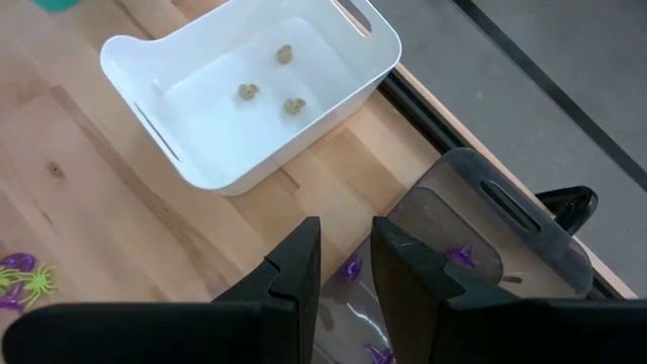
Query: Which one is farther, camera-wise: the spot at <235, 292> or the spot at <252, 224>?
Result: the spot at <252, 224>
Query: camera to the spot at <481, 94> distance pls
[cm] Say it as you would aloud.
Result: one hundred thirty-five centimetres
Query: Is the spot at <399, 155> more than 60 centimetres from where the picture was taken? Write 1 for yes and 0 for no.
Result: 0
